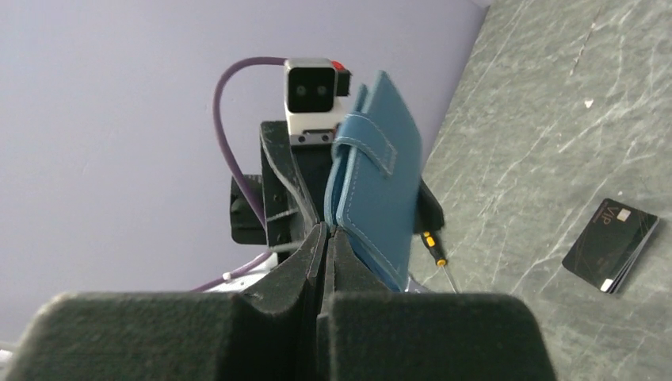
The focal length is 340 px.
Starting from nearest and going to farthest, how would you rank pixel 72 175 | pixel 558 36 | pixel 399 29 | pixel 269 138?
1. pixel 269 138
2. pixel 558 36
3. pixel 72 175
4. pixel 399 29

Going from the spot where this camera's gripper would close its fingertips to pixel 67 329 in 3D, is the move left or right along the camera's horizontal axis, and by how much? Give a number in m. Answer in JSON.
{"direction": "left", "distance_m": 0.019}

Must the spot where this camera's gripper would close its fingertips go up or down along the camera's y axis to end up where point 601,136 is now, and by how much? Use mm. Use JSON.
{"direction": "up", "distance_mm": 81}

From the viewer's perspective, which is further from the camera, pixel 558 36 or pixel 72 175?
pixel 72 175

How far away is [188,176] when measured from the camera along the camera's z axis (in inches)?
25.54

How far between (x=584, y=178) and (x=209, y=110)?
1.979 ft

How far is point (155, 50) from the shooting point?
60.6 centimetres

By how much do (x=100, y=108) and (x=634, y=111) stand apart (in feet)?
2.566

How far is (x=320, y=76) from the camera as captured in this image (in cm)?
28.8

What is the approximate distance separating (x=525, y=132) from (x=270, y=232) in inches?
17.35

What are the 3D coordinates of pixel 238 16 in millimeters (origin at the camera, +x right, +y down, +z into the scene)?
(-192, -320, 636)

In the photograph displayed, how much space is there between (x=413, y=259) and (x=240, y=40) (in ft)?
1.735

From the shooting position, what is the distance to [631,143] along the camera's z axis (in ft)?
1.221

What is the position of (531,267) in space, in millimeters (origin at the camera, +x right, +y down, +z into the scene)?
(237, 99, 428)

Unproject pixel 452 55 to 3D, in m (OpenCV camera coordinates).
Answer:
(0.250, -0.300, 0.773)

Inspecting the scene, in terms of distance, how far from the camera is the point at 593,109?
1.403 ft

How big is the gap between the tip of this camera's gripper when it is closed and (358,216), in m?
0.016

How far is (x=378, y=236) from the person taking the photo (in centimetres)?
16.6

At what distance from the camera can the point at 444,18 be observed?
75.6 cm

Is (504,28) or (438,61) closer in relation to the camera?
(504,28)

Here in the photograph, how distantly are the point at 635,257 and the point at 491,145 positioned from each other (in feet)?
0.944

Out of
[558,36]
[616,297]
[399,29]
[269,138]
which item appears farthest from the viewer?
[399,29]

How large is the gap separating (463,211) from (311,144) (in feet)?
1.291

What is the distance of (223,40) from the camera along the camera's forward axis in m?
0.634

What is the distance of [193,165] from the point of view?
25.56 inches

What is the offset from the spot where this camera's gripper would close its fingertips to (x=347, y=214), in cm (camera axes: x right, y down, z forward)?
(0.8, -0.7, 0.1)

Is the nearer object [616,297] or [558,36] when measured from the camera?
[616,297]
